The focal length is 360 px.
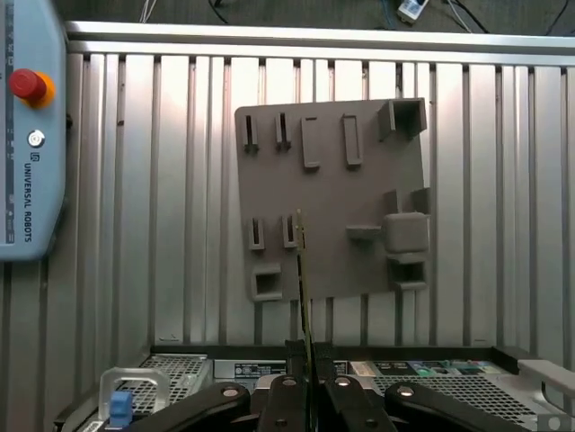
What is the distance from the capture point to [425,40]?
0.413m

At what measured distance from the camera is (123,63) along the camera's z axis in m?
0.408

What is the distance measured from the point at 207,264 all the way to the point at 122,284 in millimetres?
96

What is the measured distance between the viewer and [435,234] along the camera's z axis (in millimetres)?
407

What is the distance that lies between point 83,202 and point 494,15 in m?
1.532

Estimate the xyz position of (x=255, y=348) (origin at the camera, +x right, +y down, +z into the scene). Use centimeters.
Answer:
(-3.3, 13.6, 38.1)

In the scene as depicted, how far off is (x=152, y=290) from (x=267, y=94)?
0.255 metres

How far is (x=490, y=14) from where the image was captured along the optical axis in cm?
129.7

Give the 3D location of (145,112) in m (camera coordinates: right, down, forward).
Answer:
(-0.158, -0.123, 0.401)

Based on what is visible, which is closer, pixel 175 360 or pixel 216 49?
pixel 175 360

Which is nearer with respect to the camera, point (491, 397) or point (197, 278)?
point (491, 397)

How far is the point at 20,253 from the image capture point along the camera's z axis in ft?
1.162

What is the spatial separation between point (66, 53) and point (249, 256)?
11.27 inches

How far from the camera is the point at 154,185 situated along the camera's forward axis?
0.402 meters

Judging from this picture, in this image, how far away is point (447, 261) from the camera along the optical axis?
40.6cm

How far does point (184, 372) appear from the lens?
1.118ft

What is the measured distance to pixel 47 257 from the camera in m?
0.393

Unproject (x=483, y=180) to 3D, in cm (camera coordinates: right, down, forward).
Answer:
(23.0, -4.7, 41.1)

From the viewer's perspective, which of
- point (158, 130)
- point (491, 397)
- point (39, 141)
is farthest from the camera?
point (158, 130)

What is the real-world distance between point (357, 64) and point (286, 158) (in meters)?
0.140

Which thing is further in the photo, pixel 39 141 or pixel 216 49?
pixel 216 49

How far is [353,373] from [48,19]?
18.55 inches

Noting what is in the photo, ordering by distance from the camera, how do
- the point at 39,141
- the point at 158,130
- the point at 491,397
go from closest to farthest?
the point at 491,397 → the point at 39,141 → the point at 158,130
